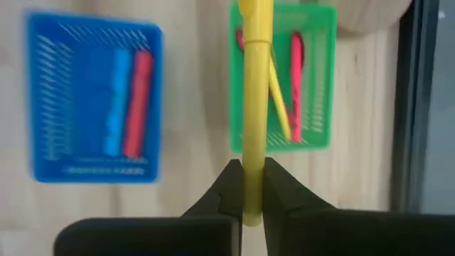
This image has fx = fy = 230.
Sorting detections by x descending, would the pink marker at (297, 45) come after or before an object sitting exactly at the image centre? Before
A person stands in front of the camera, facing it. Which of their hands, right or left, is nearer to the green basket at (310, 18)? Left
Suppose a lens blur is added that grows stronger with distance from the camera. Which of the yellow marker at (254, 33) or the pink marker at (297, 45) would be more blurred? The pink marker
